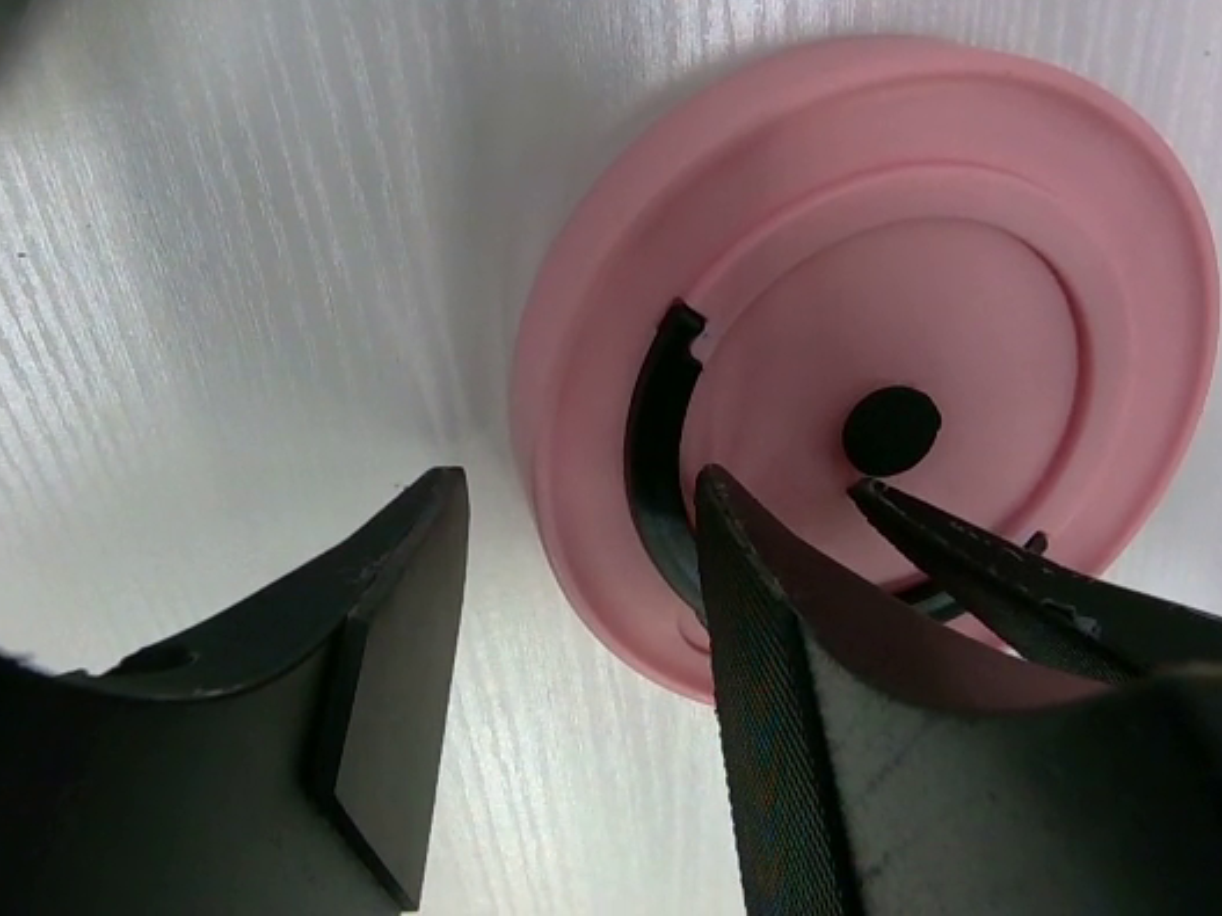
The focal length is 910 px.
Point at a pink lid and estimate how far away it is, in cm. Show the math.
Position in the image: (951, 221)
Opposite edges: (516, 451), (1205, 223)
Size in pixels = √((1205 − 516)² + (451 − 223)²) = 726 px
Physical size ≈ 11.8 cm
Distance from the camera = focal length × physical size / size in pixels = 910 × 11.8 / 726 = 14.8 cm
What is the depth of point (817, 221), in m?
0.132
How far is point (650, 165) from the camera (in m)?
0.133
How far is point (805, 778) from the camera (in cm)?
7.4
